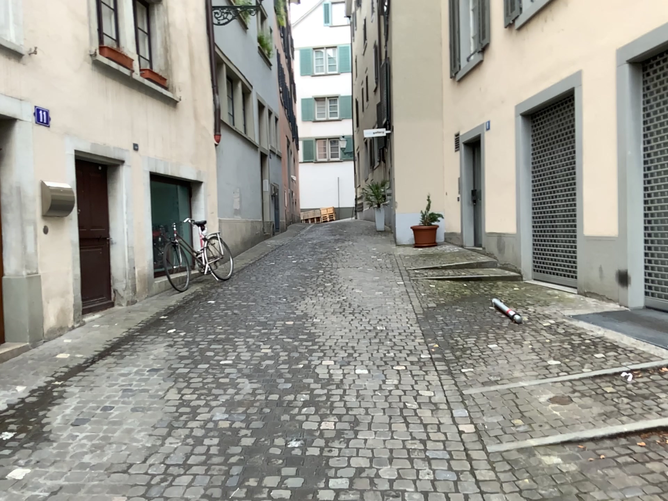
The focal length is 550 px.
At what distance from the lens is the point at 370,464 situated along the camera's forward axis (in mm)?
2812

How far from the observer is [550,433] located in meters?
3.03

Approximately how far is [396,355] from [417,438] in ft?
4.81

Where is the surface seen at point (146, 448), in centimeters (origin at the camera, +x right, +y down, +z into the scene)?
(-99, 107, 299)

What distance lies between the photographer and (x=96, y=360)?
4562 millimetres

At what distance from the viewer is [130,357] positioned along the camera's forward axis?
4.62 meters

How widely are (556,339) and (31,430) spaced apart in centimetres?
390

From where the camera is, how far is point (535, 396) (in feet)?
11.5

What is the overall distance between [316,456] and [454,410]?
3.28 feet

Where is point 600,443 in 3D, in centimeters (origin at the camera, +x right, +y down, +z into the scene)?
(142, 101, 290)

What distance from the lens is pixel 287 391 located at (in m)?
3.80

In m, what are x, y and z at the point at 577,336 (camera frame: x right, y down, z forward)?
(2.08, 0.72, 4.64)

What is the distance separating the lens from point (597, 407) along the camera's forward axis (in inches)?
130

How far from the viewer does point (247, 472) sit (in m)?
2.76

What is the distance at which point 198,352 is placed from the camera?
472cm
